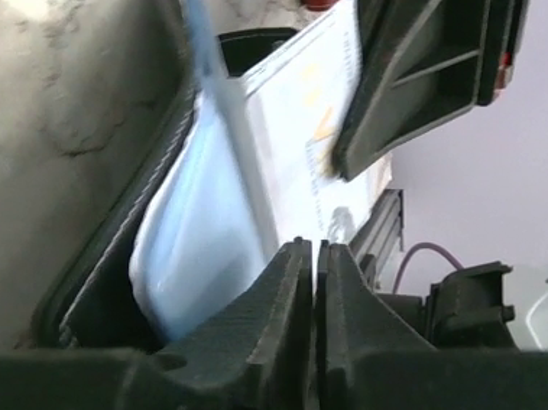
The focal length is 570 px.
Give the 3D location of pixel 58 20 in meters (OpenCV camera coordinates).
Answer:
(-0.058, -0.050, 0.159)

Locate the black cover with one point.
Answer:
(113, 241)

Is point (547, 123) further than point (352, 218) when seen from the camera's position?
Yes

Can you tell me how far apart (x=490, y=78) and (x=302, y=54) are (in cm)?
10.2

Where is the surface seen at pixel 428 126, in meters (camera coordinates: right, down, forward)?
(0.059, -0.030, 0.212)

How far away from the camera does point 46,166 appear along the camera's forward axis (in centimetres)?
15.9

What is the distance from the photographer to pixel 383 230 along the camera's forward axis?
2.238 ft

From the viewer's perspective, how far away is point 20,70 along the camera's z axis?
0.149m

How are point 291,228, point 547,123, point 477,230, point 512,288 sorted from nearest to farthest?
point 291,228 < point 512,288 < point 547,123 < point 477,230

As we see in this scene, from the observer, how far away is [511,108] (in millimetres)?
692

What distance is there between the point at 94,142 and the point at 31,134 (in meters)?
0.026

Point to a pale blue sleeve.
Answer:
(195, 241)

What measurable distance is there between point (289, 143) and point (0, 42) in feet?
0.247

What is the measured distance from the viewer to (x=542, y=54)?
659 mm

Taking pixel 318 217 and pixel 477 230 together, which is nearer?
pixel 318 217

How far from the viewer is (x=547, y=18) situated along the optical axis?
64.5cm

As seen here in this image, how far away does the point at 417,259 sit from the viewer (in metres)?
0.797

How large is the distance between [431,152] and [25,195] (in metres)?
0.656

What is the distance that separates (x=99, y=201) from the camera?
180 mm
